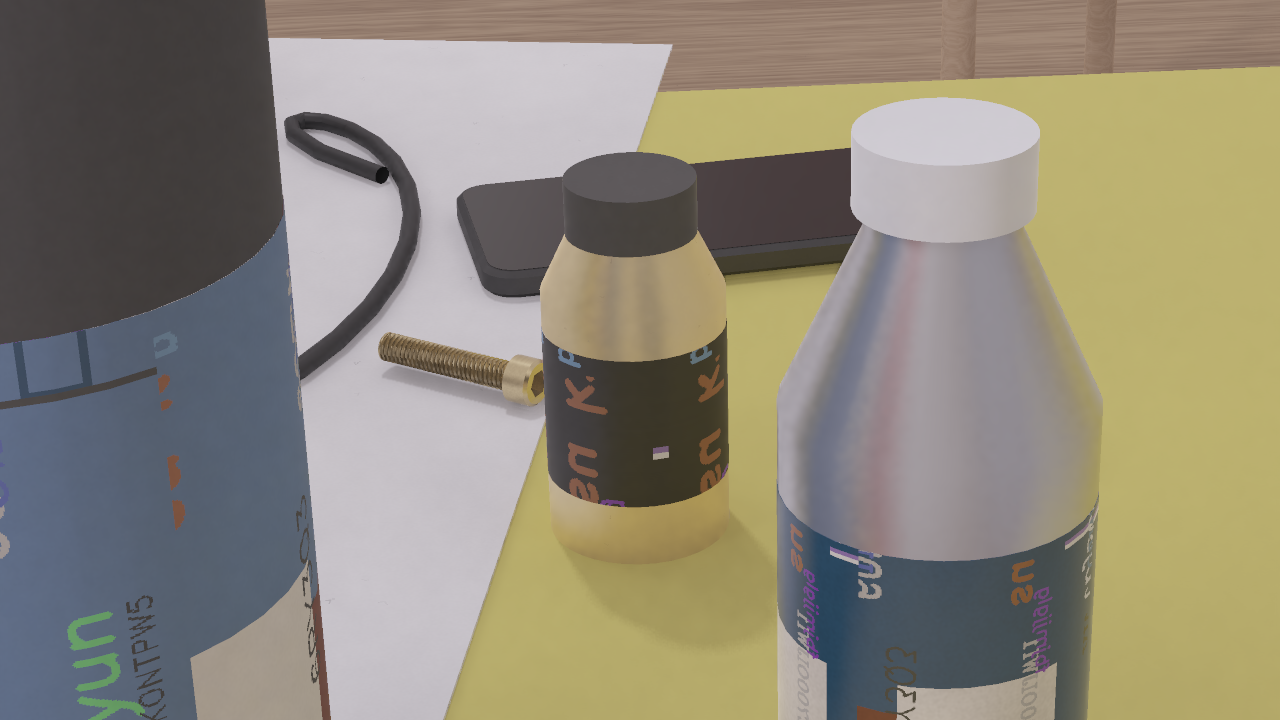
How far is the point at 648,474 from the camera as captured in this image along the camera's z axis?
616 mm

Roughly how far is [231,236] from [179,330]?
0.053 ft

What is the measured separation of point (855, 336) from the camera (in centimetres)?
43.8

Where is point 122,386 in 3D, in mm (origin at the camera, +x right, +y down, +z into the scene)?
(-74, 4, 388)

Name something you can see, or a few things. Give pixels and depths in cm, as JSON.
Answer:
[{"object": "bolt", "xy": [469, 366], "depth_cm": 70.1}]

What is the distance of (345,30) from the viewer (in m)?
2.988

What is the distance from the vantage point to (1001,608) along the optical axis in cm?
44.3

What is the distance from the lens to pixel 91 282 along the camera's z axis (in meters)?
0.379

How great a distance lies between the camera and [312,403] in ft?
2.304

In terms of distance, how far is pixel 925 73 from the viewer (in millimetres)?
2815

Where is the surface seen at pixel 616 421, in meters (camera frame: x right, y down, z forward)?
(-0.005, 0.014, 0.610)

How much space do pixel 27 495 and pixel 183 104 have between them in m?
0.060

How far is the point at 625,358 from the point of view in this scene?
0.603 metres

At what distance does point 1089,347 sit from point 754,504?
0.403ft

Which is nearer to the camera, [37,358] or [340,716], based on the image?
[37,358]

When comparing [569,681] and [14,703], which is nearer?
[14,703]

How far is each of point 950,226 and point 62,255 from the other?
138 millimetres

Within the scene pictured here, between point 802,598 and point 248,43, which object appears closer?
point 248,43
